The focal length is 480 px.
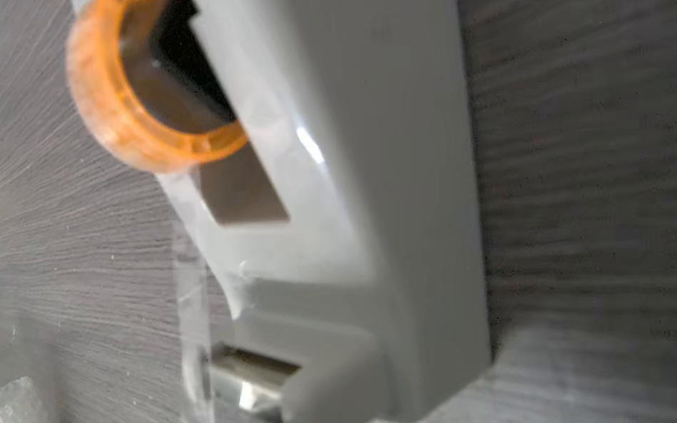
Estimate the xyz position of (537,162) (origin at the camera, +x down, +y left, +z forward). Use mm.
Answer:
(-8, -33, 94)

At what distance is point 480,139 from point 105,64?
0.229ft

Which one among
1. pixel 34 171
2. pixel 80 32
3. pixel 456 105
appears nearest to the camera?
pixel 80 32

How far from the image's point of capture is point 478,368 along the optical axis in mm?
103

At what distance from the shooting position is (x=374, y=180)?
80mm

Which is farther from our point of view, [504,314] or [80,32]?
[504,314]

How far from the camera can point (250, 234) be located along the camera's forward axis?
0.311ft

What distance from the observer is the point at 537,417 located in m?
0.10

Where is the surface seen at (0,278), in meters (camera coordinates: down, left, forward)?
(0.060, 0.322, 0.399)

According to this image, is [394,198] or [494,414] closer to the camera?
[394,198]

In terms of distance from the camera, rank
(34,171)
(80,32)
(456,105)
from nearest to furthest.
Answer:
(80,32), (456,105), (34,171)

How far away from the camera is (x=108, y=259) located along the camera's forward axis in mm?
223

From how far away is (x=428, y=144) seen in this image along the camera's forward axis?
0.09 meters

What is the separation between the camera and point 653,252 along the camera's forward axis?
8.6 cm

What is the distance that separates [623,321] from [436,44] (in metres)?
0.05

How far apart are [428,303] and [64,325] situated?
0.29 m

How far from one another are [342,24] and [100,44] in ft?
0.13

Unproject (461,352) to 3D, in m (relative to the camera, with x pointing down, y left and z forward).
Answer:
(0.025, -0.022, 0.098)

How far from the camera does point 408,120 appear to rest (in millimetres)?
85

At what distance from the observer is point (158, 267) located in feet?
0.63

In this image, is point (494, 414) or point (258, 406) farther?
point (494, 414)

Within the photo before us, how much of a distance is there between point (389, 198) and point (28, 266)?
0.35 meters
